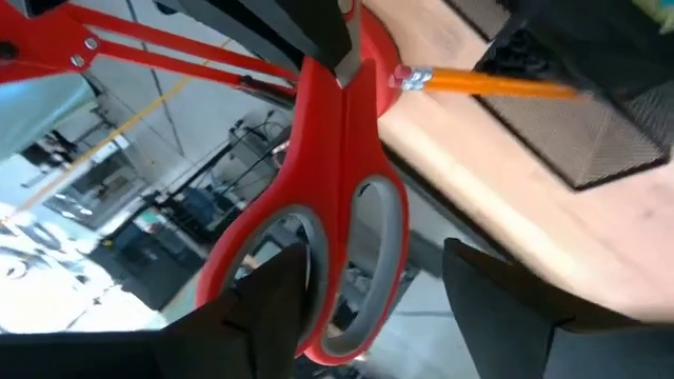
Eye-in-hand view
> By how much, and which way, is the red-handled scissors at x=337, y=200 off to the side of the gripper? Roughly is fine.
left by 11 millimetres
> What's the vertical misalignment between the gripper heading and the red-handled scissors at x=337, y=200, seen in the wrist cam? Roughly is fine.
up by 18 millimetres
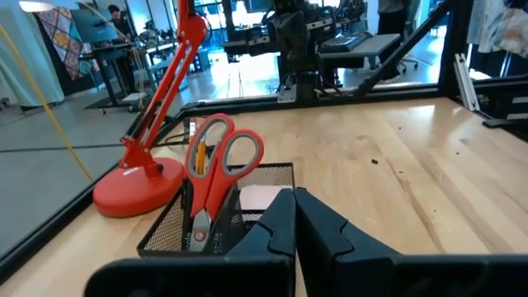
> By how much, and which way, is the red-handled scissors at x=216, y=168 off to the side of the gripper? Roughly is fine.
left by 58 millimetres
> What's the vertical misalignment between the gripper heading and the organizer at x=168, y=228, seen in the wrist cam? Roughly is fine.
down by 99 millimetres
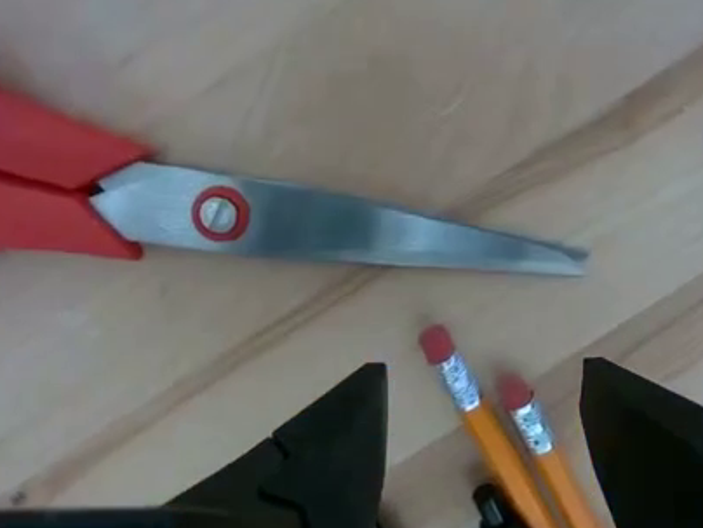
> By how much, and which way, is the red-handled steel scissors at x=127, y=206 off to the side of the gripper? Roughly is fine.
left by 72 millimetres
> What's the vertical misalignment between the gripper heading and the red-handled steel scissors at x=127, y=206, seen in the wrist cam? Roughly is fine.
up by 30 millimetres
